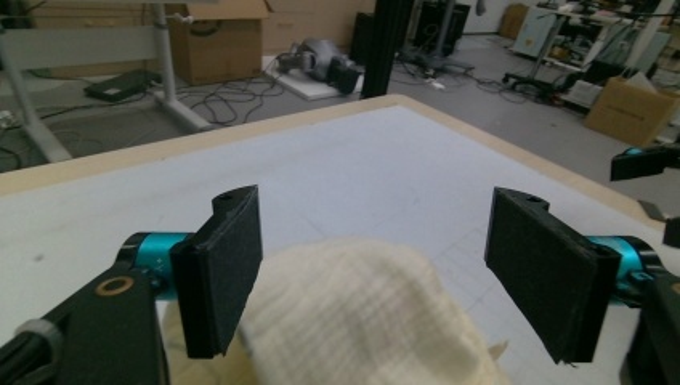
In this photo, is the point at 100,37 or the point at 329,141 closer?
the point at 329,141

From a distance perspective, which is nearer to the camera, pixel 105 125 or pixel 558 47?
pixel 105 125

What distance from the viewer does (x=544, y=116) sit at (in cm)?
272.1

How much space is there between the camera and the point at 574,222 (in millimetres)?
383

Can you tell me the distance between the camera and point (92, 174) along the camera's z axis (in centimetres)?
33.4

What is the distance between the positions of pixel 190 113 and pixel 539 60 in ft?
11.59

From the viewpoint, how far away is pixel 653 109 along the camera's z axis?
237.5 cm

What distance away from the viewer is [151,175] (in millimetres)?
342

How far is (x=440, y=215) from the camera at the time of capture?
14.00 inches

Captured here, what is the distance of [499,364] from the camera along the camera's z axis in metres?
0.23

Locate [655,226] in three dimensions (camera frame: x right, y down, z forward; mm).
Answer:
(373, 41, 410)

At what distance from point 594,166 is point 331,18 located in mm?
2303

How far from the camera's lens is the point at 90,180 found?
323mm

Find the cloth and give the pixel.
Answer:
(369, 313)

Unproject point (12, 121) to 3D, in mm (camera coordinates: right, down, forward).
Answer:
(-1425, -310, 1502)

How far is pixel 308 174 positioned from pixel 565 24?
461.6 centimetres

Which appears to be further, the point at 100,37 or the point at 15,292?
the point at 100,37

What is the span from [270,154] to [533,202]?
346 millimetres
